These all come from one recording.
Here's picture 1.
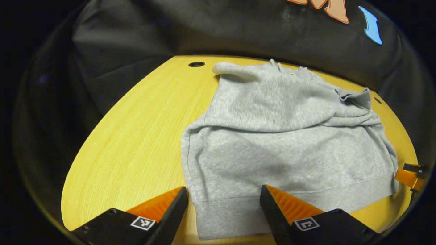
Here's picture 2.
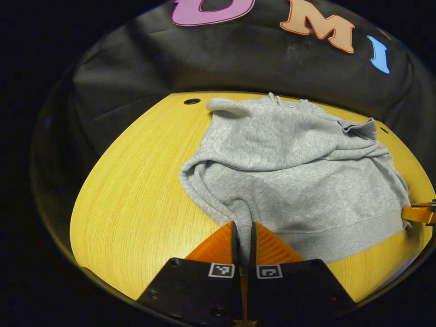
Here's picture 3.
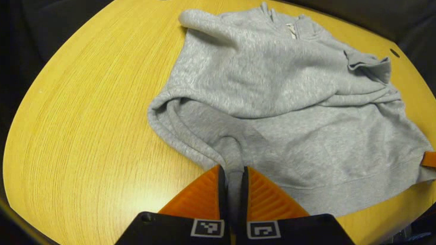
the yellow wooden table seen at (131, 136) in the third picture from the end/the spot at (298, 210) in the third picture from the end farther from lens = yellow wooden table seen at (131, 136) in the third picture from the end
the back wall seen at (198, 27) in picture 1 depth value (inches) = 15
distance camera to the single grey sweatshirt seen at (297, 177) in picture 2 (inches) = 7
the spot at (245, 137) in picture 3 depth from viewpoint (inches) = 7
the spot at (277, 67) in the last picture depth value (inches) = 8
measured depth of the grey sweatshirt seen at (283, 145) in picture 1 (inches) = 7
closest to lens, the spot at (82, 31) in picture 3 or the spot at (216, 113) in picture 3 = spot at (216, 113) in picture 3
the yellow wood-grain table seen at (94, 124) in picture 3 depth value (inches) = 8
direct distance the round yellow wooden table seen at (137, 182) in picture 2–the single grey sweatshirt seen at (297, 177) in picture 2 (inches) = 9
